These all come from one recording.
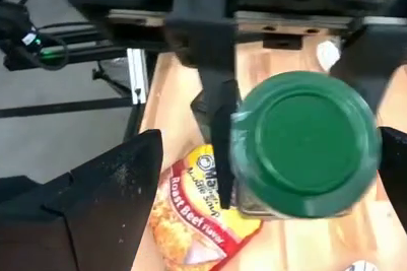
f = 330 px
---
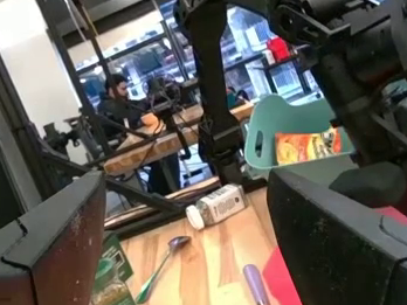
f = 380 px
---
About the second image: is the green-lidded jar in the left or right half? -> left
